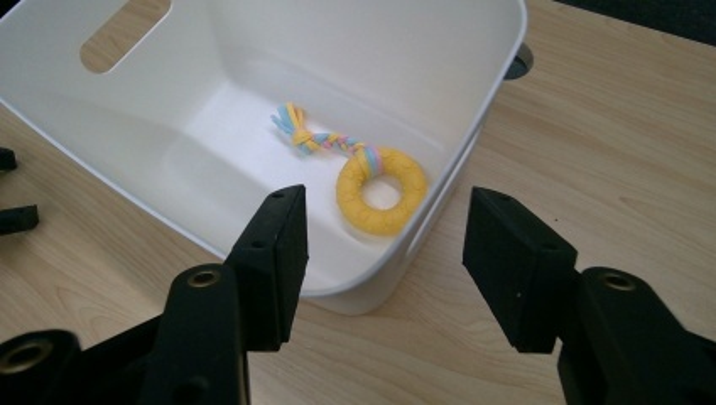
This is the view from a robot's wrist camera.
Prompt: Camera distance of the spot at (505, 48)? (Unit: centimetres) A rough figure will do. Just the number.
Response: 18

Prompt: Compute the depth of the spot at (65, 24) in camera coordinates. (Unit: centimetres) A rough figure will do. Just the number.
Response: 23

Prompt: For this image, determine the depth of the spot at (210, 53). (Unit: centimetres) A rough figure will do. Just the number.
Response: 33

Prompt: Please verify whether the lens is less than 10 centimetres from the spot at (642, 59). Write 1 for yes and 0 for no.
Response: 0

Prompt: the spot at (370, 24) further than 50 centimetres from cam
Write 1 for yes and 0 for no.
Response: 0

